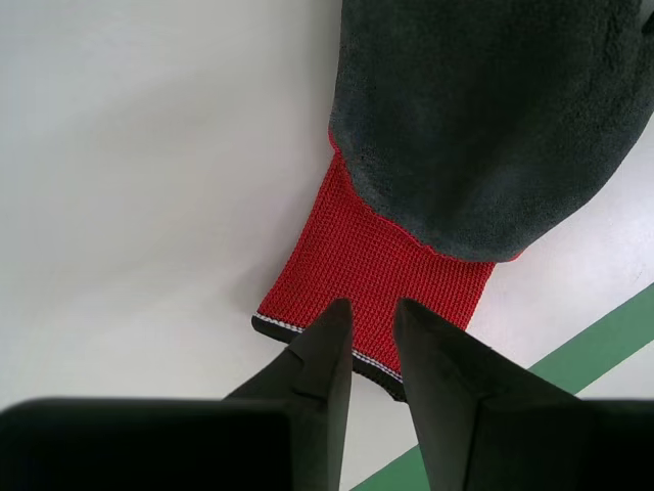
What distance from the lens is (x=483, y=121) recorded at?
13.8cm

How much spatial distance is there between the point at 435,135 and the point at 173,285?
114 mm

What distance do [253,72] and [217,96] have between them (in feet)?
0.06

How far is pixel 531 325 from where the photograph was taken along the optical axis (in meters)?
0.18

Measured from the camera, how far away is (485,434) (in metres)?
0.06

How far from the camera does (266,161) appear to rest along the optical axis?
0.508 feet

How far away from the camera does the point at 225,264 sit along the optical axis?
6.12 inches

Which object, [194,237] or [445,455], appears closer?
[445,455]

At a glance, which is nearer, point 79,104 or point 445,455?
point 445,455

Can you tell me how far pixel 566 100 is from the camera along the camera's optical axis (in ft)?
0.43

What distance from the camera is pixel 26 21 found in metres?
0.14

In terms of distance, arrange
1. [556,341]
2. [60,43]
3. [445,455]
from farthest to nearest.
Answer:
[556,341] > [60,43] > [445,455]

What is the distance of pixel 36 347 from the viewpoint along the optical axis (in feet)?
0.48

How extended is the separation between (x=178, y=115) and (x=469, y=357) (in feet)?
0.44

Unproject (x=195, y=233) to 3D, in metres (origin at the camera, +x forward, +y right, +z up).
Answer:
(0.153, -0.051, 0.005)

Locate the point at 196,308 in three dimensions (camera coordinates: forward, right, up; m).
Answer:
(0.155, -0.051, -0.024)

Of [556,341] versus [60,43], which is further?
[556,341]

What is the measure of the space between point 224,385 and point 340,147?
10.4 centimetres

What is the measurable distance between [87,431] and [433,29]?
14.0 cm

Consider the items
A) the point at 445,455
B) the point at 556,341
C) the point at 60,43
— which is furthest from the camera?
the point at 556,341

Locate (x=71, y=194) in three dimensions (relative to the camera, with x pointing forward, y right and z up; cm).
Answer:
(14.6, -9.5, 1.9)

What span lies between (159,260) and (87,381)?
5.4 centimetres

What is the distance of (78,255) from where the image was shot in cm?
14.8
